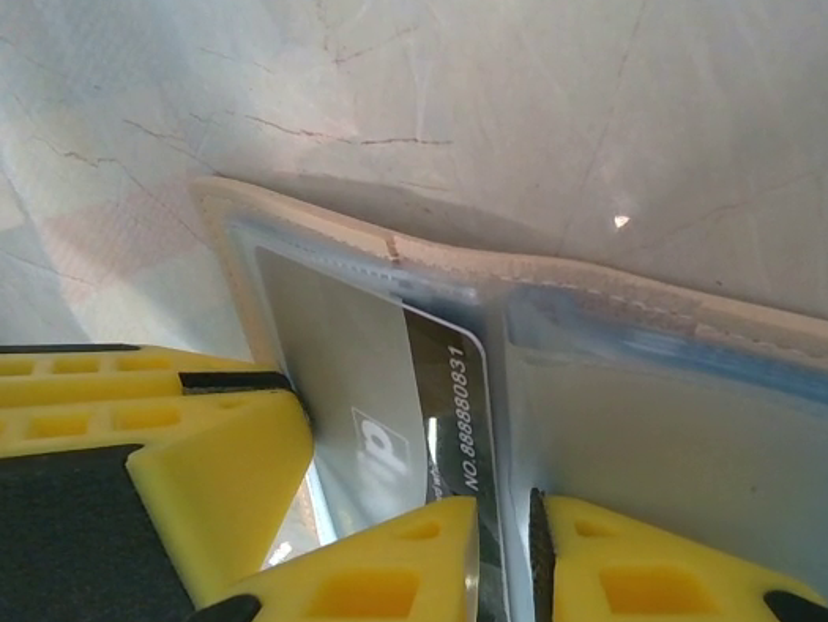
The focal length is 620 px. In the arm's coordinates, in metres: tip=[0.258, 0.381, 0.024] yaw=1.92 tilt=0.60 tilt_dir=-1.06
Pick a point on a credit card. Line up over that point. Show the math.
Credit card: pixel (393, 387)
Where the gripper would land: (516, 516)
Error right in the image ≈ -0.024 m
Error up in the image ≈ 0.014 m
Image right, in the arm's axes = (cos(yaw), sin(yaw)) = (cos(1.92), sin(1.92)) = (-0.342, 0.940)
Image up, in the arm's axes = (-sin(yaw), cos(yaw)) = (-0.940, -0.342)
Move = error right · image right + error up · image up = -0.024 · (-0.342, 0.940) + 0.014 · (-0.940, -0.342) = (-0.005, -0.027) m
Goal = tip + move = (0.258, 0.381) + (-0.005, -0.027) = (0.253, 0.354) m
Length of the move = √((-0.005)² + (-0.027)²) = 0.027 m
Already lined up (within 0.02 m)? 0.027 ≥ 0.02, so no
